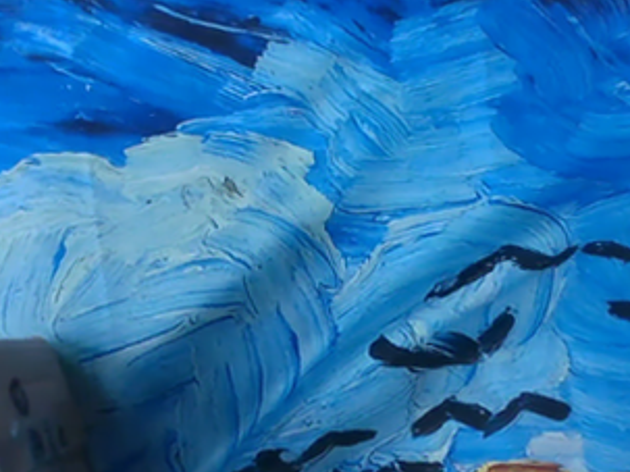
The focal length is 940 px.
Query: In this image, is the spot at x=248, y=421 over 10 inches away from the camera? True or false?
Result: true
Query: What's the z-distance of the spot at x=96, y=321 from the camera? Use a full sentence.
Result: The depth of the spot at x=96, y=321 is 16.9 inches.
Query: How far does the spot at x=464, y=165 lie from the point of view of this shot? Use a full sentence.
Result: Measured from the camera, the spot at x=464, y=165 is 17.4 inches away.
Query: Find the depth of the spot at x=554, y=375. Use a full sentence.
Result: The spot at x=554, y=375 is at a depth of 17.1 inches.
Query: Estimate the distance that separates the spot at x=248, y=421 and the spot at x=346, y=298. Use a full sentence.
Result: A string stretched from the spot at x=248, y=421 to the spot at x=346, y=298 would measure 2.8 inches.
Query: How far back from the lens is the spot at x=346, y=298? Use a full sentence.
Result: The scene depth at the spot at x=346, y=298 is 17.1 inches.
